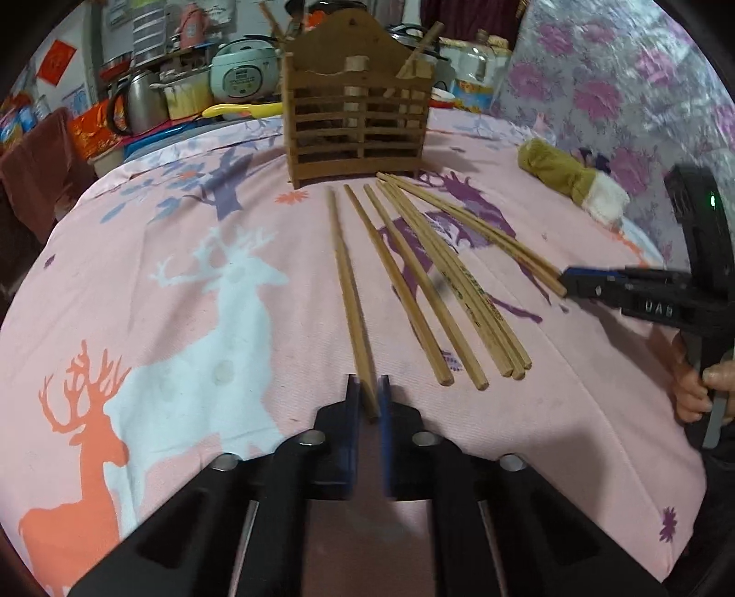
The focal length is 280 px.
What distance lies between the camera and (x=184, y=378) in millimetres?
120

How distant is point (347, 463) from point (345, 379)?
0.06m

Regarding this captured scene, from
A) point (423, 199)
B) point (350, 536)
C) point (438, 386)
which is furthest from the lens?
point (423, 199)

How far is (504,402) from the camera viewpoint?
129 mm

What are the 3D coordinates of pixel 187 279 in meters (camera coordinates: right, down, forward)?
(-0.122, -0.022, 0.161)

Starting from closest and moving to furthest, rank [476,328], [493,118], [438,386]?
[438,386] → [476,328] → [493,118]

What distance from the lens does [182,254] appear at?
17.6cm

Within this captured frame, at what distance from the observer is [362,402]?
12.4 cm

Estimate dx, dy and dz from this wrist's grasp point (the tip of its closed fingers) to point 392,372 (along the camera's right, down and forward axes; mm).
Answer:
(12, -5, 6)

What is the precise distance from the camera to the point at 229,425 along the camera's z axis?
110mm

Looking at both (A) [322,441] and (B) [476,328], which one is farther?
(B) [476,328]

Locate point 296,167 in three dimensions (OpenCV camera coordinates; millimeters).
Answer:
(-69, -138, 237)

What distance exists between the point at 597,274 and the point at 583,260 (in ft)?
0.26

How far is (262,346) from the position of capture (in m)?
0.14

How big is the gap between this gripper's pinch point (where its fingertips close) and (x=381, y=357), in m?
0.02

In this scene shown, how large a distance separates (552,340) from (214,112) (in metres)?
0.78

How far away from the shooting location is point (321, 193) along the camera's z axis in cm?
24.2

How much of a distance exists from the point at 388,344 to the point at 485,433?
0.221 feet

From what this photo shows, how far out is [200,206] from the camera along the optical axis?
0.718 feet

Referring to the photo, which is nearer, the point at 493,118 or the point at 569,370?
the point at 569,370

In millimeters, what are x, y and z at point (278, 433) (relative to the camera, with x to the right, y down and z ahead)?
(-39, 53, 111)

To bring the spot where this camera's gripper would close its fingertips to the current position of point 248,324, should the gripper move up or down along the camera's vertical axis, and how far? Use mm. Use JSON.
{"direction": "up", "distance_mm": 28}

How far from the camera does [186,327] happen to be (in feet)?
0.46

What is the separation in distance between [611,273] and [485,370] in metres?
0.14

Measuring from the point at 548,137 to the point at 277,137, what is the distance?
2.075 feet

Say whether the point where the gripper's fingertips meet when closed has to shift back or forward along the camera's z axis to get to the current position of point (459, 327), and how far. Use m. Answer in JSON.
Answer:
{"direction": "forward", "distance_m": 0.028}

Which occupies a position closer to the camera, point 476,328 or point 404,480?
point 404,480
